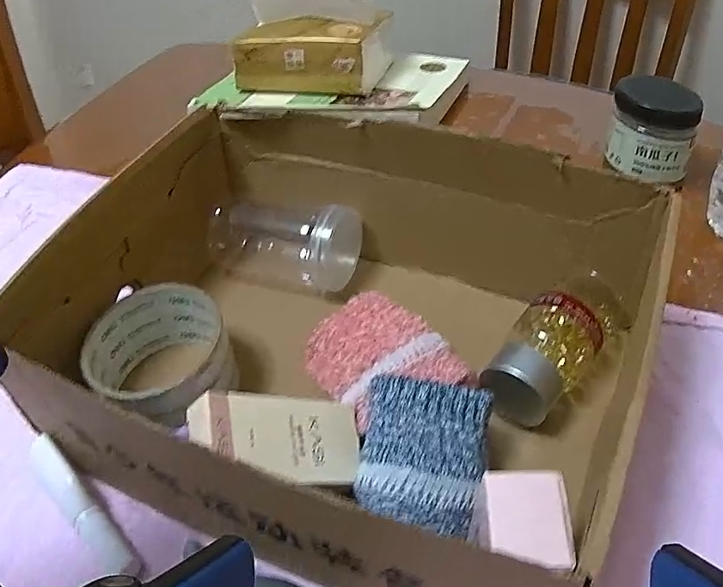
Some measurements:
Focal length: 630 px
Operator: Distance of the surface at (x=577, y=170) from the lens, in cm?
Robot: 32.0cm
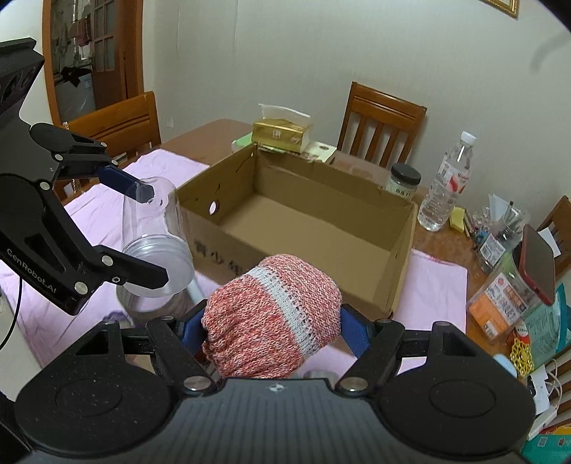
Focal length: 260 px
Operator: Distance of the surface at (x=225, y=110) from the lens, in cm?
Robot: 157.8cm
